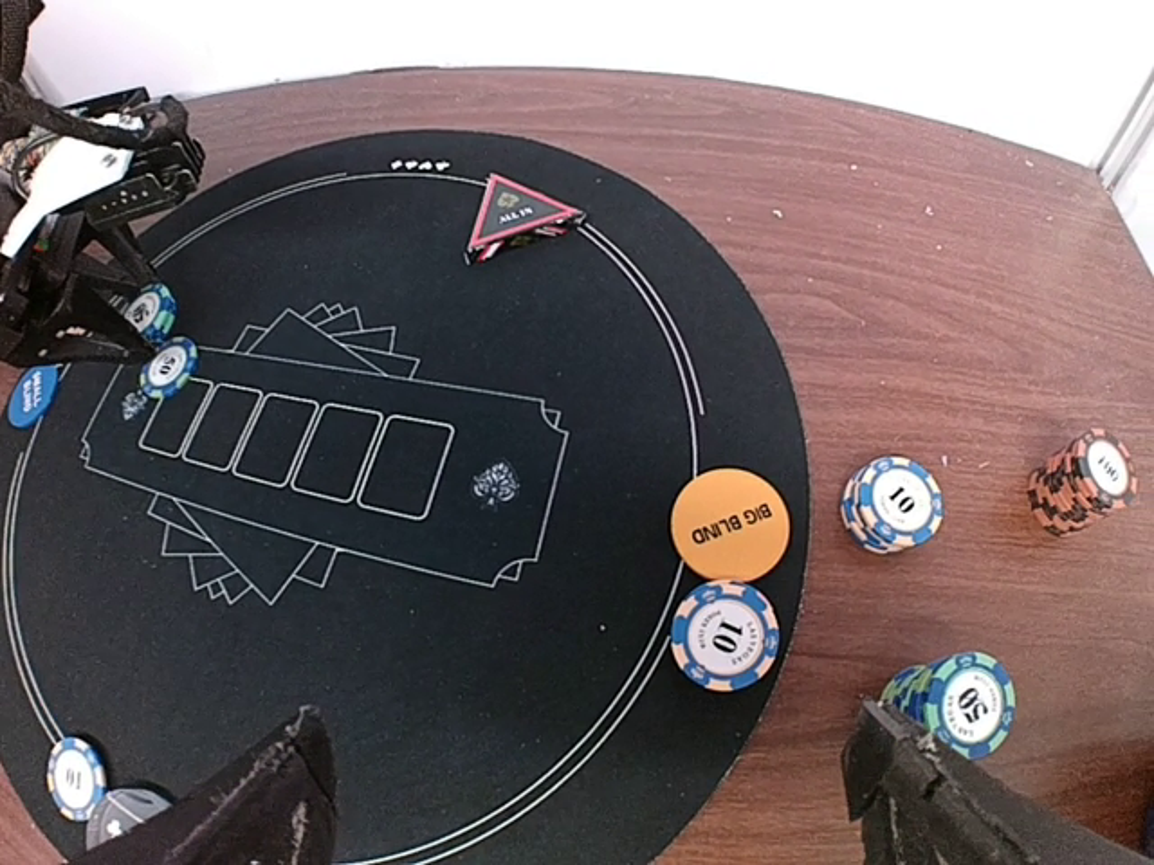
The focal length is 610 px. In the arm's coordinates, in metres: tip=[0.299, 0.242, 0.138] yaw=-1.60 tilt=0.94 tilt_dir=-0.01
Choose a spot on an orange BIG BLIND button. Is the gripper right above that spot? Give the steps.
Orange BIG BLIND button: pixel (731, 518)
Where the gripper would land: (609, 752)
Offset right in the picture ≈ 0.051 m
Offset up in the picture ≈ 0.090 m
Picture right, in the arm's axes = (cos(yaw), sin(yaw)) = (cos(-1.60), sin(-1.60)) = (-0.029, -1.000)
Picture up, in the arm's axes = (-sin(yaw), cos(yaw)) = (1.000, -0.029)
Move = offset right * picture right + offset up * picture up = 0.051 * (-0.029, -1.000) + 0.090 * (1.000, -0.029) = (0.089, -0.054) m
Target = tip + move = (0.299, 0.242) + (0.089, -0.054) = (0.388, 0.188) m
Length of the move = sqrt(0.089^2 + (-0.054)^2) = 0.104 m
Lined up (within 0.02 m)? 0.104 >= 0.02, so no
